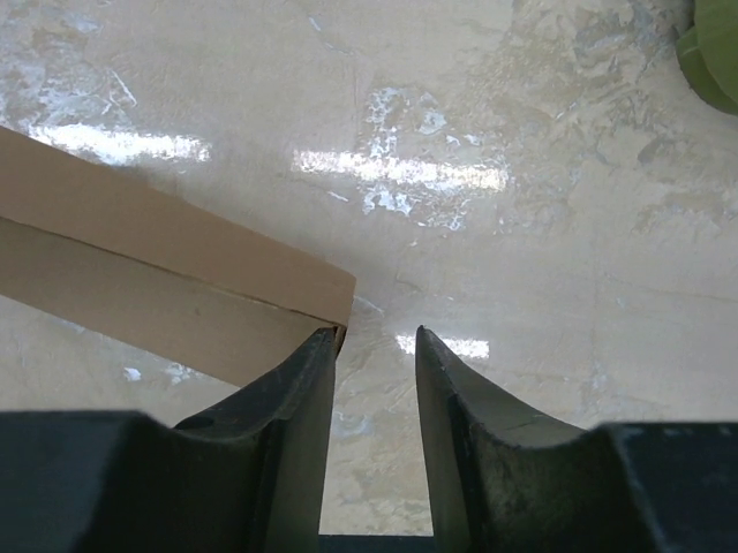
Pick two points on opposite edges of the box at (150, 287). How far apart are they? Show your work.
Physical size ≈ 6.2 cm
Edge pixels: (129, 343), (183, 202)
Size in the image = √((183 - 129)² + (343 - 202)²) = 151 px
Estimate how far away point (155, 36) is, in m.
0.254
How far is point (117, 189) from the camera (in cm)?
17.0
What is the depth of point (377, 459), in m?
0.301
